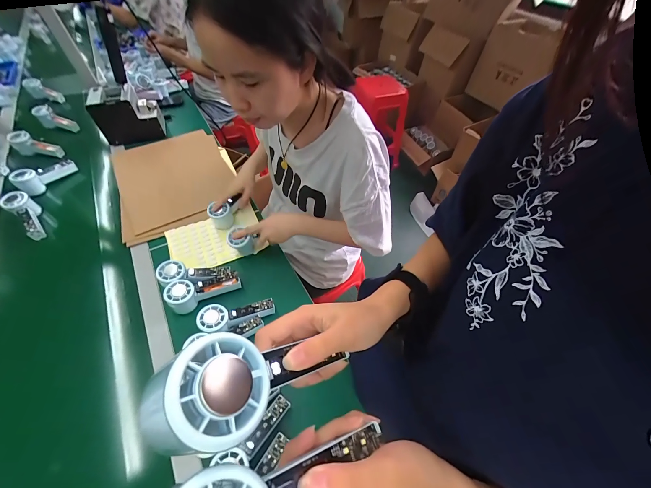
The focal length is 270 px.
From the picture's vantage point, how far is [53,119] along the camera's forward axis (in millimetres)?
952

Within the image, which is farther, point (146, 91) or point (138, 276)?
point (146, 91)

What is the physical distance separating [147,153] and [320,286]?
749 millimetres

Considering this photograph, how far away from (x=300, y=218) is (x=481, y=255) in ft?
1.430

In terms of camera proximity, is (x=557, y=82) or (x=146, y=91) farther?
(x=146, y=91)

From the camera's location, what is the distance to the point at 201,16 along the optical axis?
344mm

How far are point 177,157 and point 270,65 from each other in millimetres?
762

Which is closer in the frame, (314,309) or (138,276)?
(314,309)

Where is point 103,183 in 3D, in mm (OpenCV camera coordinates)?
(-770, -210, 947)

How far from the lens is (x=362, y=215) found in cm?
58.3

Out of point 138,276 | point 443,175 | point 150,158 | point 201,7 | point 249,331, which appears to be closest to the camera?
point 201,7

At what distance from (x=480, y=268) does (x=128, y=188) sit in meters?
1.134

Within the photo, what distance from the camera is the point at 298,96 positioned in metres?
0.450

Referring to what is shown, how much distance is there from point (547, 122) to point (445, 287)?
17.5cm

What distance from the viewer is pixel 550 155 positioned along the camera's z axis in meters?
0.209

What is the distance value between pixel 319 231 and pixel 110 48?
824mm

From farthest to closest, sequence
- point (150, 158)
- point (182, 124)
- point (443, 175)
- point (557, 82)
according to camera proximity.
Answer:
1. point (443, 175)
2. point (182, 124)
3. point (150, 158)
4. point (557, 82)

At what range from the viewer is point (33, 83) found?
3.386ft

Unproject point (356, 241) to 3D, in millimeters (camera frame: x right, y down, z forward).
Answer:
(72, -5, 627)

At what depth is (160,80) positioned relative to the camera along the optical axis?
107.7 centimetres

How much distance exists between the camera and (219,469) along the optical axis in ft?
0.457

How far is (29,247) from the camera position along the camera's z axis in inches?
26.34

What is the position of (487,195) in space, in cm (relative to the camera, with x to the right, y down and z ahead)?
(14.5, -4.3, 24.4)
